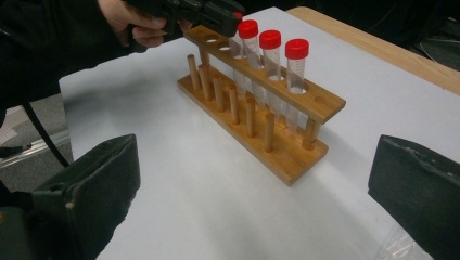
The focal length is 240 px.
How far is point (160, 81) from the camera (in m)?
0.41
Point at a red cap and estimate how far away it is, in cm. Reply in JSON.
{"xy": [297, 46], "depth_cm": 20.6}
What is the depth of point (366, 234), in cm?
22.2
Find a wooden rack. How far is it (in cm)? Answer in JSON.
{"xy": [288, 152], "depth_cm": 27.2}
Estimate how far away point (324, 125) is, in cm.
31.6
